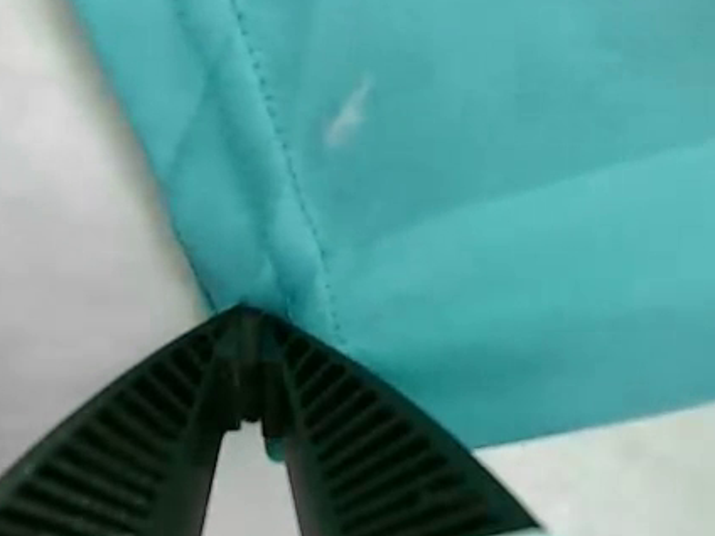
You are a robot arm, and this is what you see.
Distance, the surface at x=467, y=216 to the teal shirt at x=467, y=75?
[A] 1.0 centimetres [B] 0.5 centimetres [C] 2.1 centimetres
C
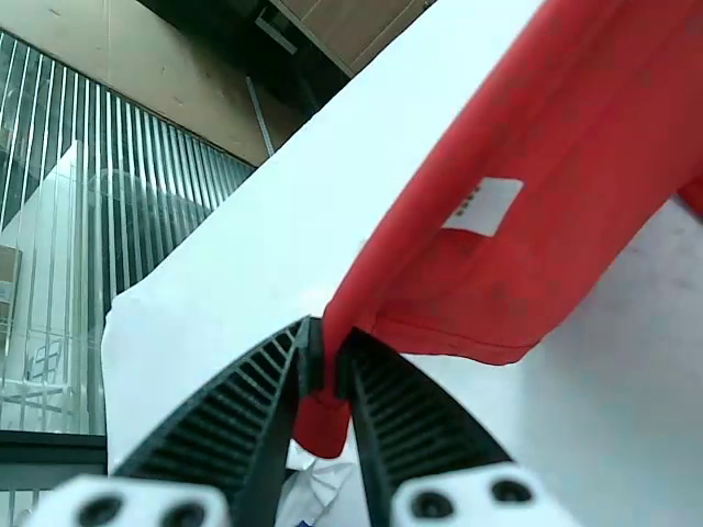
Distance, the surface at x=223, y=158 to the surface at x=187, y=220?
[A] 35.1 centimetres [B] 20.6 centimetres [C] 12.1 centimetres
A
